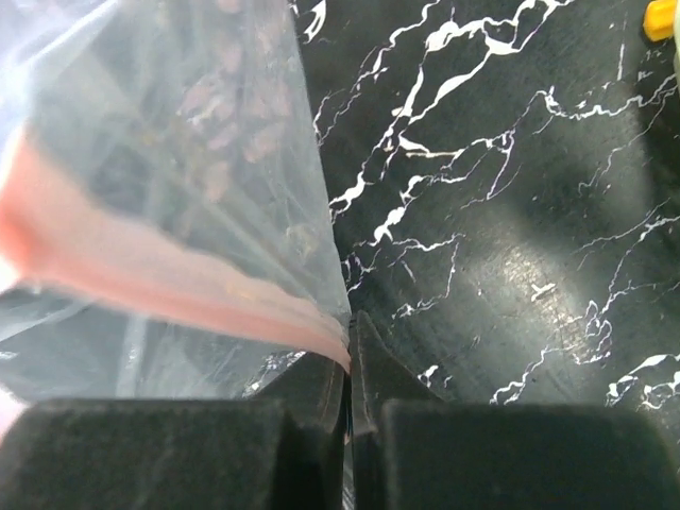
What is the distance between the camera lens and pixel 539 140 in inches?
10.01

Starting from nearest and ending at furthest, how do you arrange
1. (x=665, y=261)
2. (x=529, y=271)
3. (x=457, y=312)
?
(x=665, y=261) < (x=529, y=271) < (x=457, y=312)

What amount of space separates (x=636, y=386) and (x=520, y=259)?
0.095 meters

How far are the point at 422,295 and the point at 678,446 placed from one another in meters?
0.166

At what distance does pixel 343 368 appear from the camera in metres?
0.095

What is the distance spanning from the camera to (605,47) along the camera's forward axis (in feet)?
0.756

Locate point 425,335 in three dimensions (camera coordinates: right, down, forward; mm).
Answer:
(58, 55, 311)

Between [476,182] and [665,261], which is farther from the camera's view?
[476,182]

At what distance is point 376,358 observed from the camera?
0.100m

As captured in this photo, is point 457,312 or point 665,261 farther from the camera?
point 457,312

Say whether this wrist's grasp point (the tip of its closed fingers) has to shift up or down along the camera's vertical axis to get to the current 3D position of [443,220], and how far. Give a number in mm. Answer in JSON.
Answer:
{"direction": "up", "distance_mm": 42}

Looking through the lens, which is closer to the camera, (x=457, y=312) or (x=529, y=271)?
(x=529, y=271)

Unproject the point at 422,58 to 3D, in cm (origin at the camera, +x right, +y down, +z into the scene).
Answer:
(5.0, -11.9, 27.8)

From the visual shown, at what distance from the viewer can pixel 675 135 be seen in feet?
0.730

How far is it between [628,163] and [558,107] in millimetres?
47

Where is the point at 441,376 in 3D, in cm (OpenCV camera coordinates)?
(6.9, 8.3, 31.1)

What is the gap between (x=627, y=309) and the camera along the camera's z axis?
0.812ft

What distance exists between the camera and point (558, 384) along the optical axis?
0.273 m

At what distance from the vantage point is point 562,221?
0.256 m

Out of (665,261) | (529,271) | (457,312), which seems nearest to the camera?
(665,261)

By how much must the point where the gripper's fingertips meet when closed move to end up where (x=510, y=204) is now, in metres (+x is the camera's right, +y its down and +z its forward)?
(0.098, -0.050, 0.119)

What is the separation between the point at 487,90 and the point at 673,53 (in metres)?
0.090

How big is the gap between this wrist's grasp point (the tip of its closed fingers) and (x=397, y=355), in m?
0.187

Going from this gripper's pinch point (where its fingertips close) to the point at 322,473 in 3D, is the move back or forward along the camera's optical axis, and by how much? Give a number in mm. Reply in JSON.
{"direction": "back", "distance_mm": 97}

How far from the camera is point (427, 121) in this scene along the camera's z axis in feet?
0.931

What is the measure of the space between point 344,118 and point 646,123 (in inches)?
6.91

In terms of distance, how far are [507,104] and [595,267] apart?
0.104 meters
